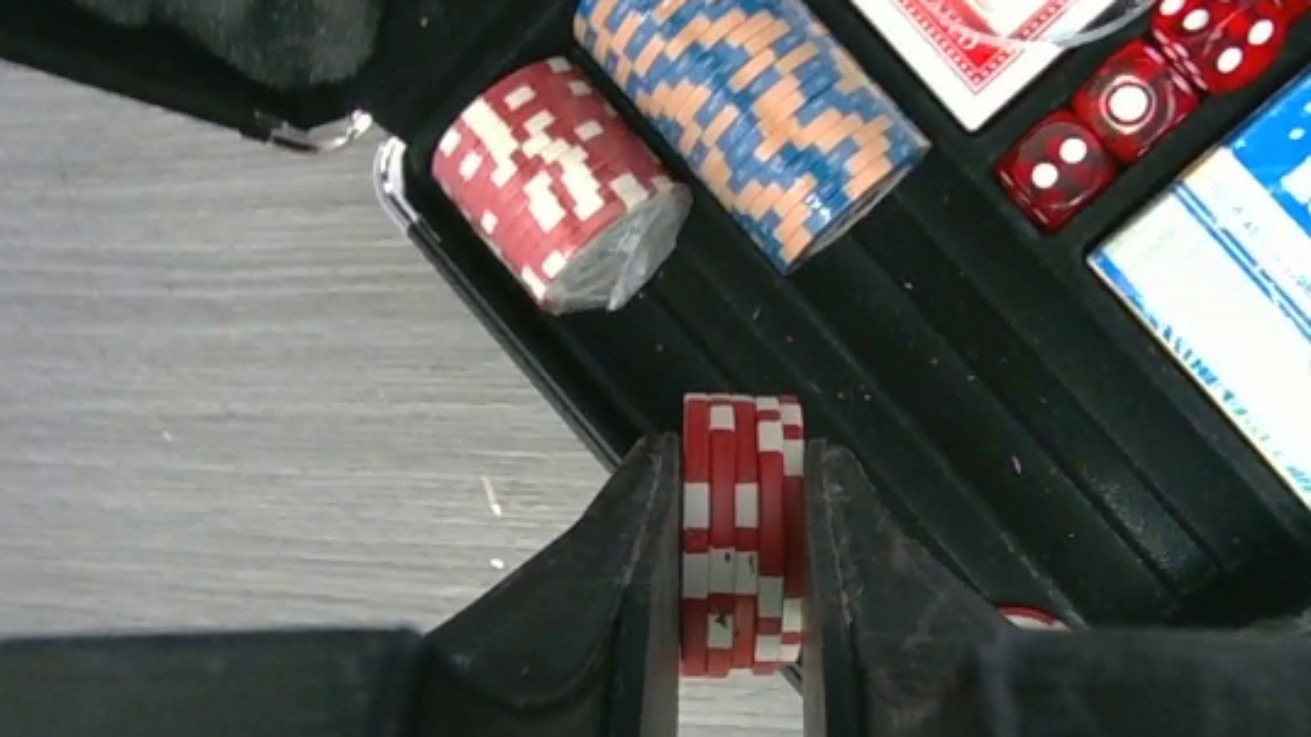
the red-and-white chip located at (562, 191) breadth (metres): 0.05
